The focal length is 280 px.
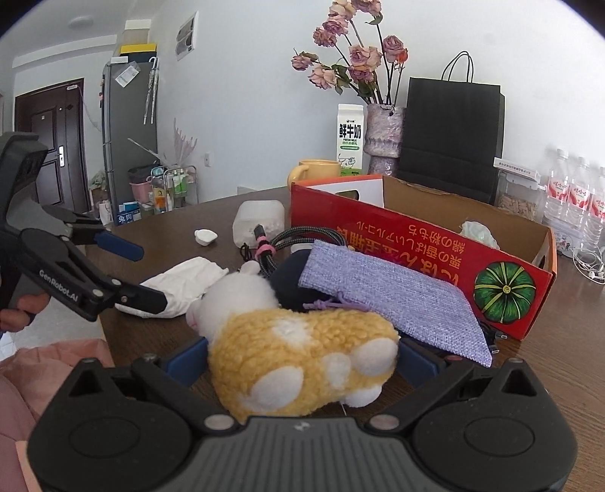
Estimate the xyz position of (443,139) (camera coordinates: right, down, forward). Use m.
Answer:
(0.333, -0.318, 0.556)

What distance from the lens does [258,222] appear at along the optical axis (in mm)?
327

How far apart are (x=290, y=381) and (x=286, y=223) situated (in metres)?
0.365

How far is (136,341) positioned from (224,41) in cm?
170.1

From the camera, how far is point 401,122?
2.053 ft

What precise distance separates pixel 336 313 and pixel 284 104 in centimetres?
115.1

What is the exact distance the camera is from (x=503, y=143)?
52.2cm

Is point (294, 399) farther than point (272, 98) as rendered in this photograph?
No

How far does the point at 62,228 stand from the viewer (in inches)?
6.71

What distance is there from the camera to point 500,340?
197 millimetres

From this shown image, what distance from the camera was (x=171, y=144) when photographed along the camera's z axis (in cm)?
203.3

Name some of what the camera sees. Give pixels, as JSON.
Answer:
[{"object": "dark door", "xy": [52, 151]}]

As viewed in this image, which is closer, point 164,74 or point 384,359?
point 384,359

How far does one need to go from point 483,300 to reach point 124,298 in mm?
289

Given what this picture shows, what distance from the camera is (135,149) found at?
2.179 meters

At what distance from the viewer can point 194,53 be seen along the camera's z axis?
1406 mm

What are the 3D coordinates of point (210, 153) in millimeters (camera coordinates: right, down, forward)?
(-578, -749, 1578)

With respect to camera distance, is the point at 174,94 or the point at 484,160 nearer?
the point at 484,160
